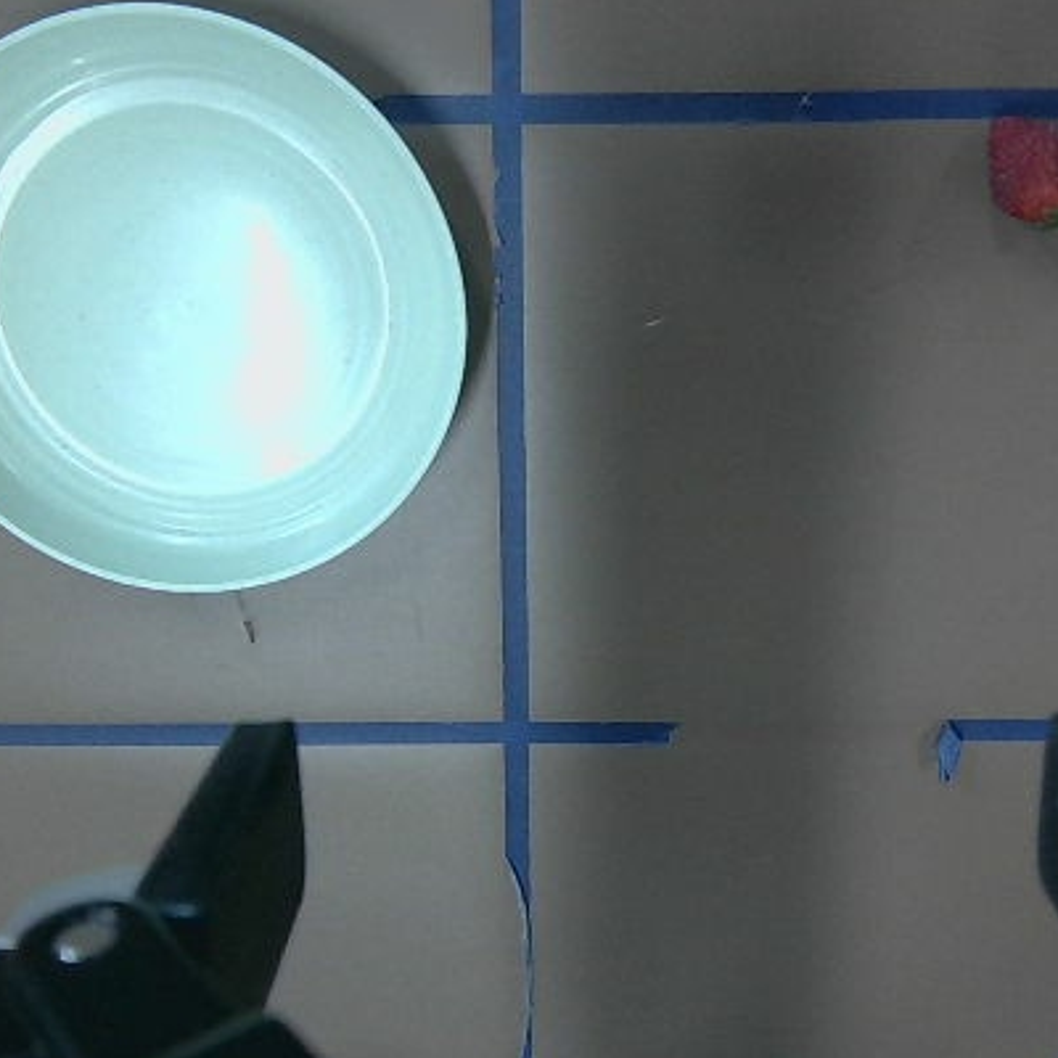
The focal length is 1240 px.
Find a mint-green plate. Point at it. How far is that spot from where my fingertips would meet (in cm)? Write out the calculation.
Where the fingertips would meet: pixel (668, 748), depth ~ 15.9 cm
Mint-green plate: pixel (167, 286), depth ~ 42.7 cm
Forward = object depth - fingertip depth = 42.7 - 15.9 = 26.8 cm
Right of the fingertips ~ -15.3 cm
Down from the fingertips ~ -9.4 cm
Total distance = sqrt(forward**2 + right**2 + down**2) = sqrt(26.8**2 + (-15.3)**2 + (-9.4)**2) = 32.3 cm
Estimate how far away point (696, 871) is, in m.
0.502
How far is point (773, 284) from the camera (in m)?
0.430
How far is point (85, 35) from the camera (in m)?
0.392
